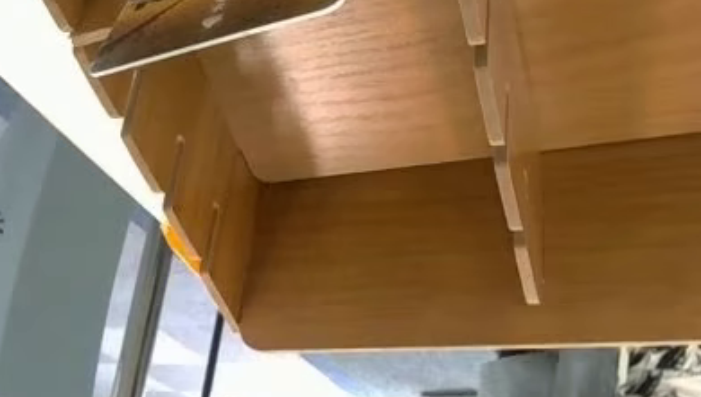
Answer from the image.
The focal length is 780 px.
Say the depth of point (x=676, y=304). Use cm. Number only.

19.9

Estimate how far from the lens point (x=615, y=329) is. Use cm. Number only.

20.2

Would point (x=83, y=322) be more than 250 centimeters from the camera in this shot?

no

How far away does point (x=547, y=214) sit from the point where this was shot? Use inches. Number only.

8.9

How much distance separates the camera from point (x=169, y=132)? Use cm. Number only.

22.3

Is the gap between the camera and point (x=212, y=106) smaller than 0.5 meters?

yes

